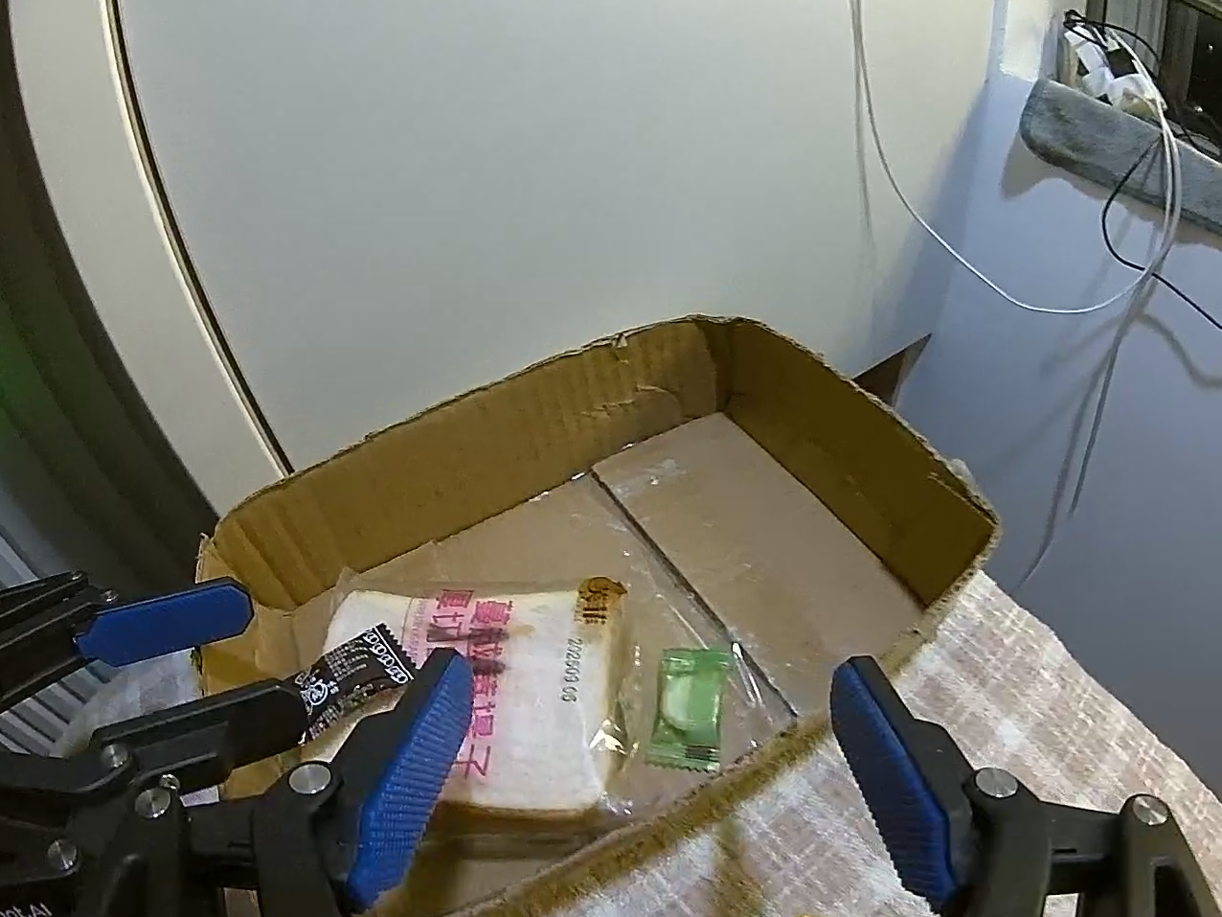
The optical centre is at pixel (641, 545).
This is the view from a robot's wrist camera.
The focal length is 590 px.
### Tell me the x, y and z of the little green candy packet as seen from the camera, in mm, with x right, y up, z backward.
(15, -71, -200)

